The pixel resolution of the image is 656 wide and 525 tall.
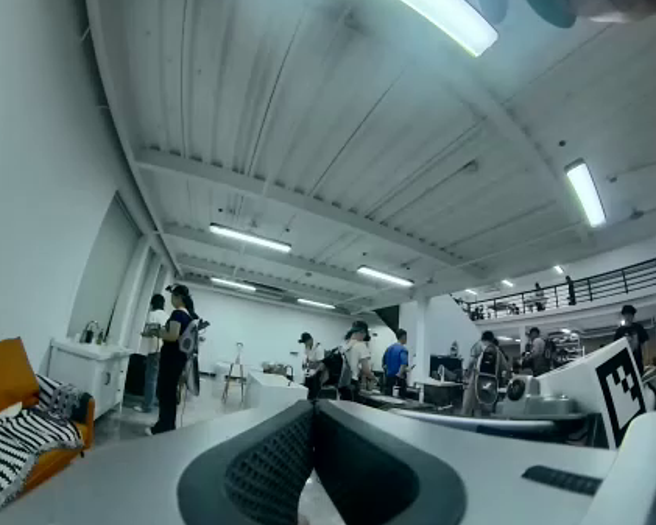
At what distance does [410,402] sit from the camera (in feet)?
6.72

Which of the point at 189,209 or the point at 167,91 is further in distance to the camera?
the point at 189,209

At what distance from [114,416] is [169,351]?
4.172ft

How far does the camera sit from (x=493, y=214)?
9.331 ft

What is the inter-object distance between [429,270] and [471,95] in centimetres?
366.1

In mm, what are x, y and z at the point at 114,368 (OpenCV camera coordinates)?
(-2290, 1101, 1820)

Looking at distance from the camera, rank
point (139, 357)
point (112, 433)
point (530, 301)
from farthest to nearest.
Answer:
point (530, 301)
point (139, 357)
point (112, 433)

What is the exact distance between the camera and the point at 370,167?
2.45 meters

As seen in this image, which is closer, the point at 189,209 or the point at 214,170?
the point at 214,170

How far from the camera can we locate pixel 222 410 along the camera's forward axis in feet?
11.01

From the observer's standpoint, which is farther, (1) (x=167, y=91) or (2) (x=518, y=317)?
(2) (x=518, y=317)

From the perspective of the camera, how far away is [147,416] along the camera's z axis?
2166 mm

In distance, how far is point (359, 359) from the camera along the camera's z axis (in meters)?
2.30

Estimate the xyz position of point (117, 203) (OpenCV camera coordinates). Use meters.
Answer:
(-2.856, -0.886, 2.540)

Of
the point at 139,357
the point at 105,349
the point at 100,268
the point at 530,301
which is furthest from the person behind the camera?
the point at 530,301

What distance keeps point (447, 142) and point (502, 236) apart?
2.14 m

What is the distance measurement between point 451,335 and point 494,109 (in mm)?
4715

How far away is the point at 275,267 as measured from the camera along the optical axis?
507.8cm

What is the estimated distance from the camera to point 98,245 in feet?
7.48

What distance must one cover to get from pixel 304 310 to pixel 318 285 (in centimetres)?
66.8

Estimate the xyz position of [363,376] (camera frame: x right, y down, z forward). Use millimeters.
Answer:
(391, 1193, 2314)

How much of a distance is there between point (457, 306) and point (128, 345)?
727.7 cm

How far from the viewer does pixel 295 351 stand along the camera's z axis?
498.0cm
